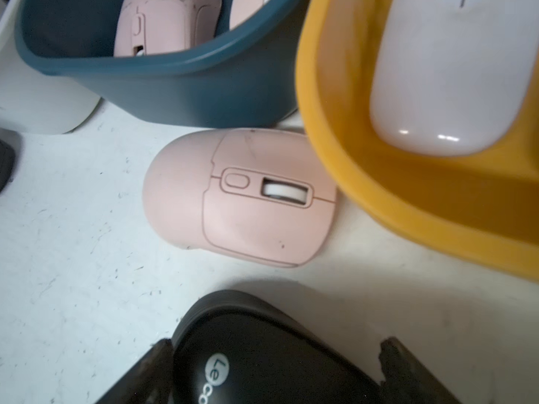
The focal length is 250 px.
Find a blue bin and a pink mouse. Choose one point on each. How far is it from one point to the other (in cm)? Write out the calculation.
Blue bin: at (224, 83), depth ~ 9.9 cm
Pink mouse: at (239, 196), depth ~ 10.0 cm
Gap in the image plane ~ 4.2 cm
Depth gap = 10.0 - 9.9 = 0.1 cm
Straight-line distance = sqrt(gap in the image plane**2 + depth gap**2) = sqrt(4.2**2 + 0.1**2) = 4.2 cm
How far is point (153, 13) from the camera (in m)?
0.142
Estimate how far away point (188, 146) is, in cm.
11.6
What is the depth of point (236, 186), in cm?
10.1
